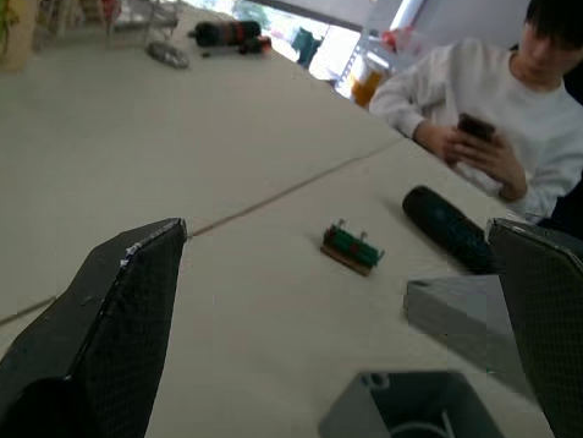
Report the depth value at the spot at pixel <312, 209>. Give it in meters. 0.419 m
I need to know if the spot at pixel <566, 104> is closer than 2.2 m to the camera. Yep
From this vantage point, how far off is the spot at pixel <58, 328>? Give it in meters. 0.064 m
Taking 0.25 m as the threshold, is the spot at pixel <379, 253> beyond it from the camera? Yep
distance camera the spot at pixel <577, 343>
Give it in meters. 0.073 m
